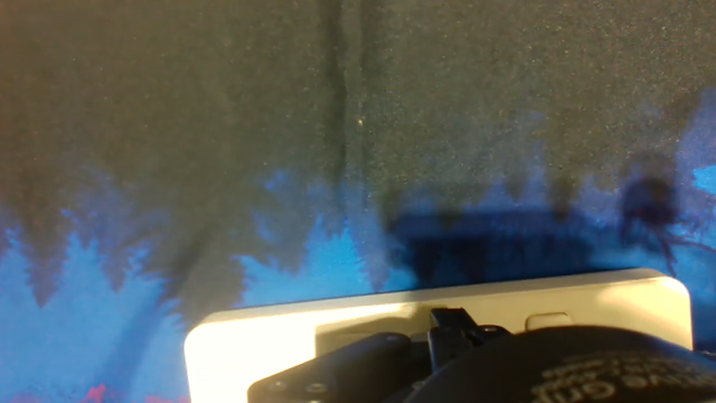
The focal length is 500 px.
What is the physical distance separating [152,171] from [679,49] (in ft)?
0.839

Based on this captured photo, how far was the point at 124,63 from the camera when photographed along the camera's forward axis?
24.4 cm

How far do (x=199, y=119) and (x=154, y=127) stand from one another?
2.2 centimetres

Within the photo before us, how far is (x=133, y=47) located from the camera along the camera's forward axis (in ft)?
0.799

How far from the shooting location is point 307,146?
24.4 cm

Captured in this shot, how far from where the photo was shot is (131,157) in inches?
9.75

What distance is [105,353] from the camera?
254mm

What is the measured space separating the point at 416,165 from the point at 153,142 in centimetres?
12.8

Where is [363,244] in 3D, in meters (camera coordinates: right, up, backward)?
(-0.001, -0.020, -0.247)

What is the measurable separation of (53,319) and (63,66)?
4.92 inches

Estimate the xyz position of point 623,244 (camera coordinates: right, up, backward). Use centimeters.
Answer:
(12.3, -2.0, -24.3)

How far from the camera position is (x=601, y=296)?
218mm

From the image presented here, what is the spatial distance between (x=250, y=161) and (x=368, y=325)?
96mm

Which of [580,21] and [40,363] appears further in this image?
[40,363]

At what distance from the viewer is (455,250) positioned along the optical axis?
24.5 centimetres

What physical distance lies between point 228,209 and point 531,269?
0.150m

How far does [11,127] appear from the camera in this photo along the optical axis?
24.8 cm

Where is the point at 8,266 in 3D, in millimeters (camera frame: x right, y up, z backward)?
(-178, -32, -253)

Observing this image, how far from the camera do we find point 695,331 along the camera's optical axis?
0.802 feet
